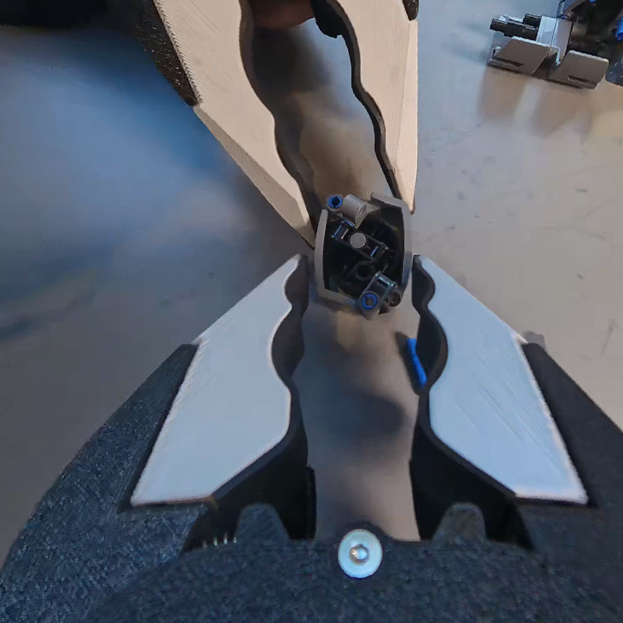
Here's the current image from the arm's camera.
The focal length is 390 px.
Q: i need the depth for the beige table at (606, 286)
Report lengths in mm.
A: Seen from the camera, the beige table at (606, 286) lies at a depth of 158 mm.
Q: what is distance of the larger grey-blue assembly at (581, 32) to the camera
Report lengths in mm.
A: The camera sees the larger grey-blue assembly at (581, 32) at a depth of 178 mm.
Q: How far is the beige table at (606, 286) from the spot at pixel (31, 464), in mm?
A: The beige table at (606, 286) and the spot at pixel (31, 464) are 244 mm apart.
